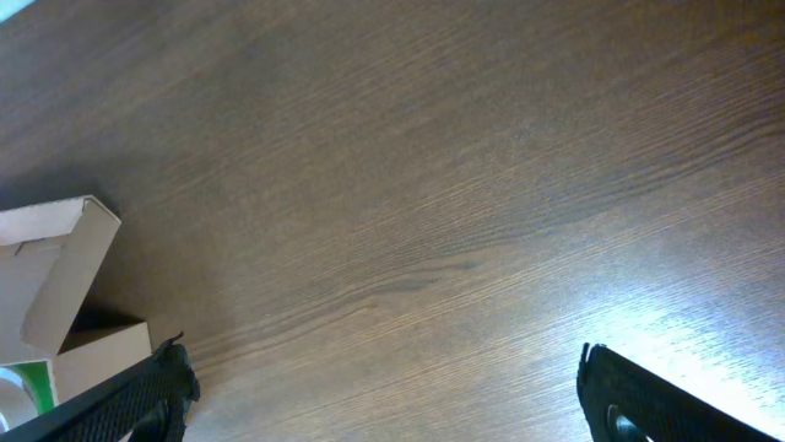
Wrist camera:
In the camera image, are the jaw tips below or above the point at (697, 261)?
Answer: below
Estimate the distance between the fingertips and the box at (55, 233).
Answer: approximately 0.402 metres
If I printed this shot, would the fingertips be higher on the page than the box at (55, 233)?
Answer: no
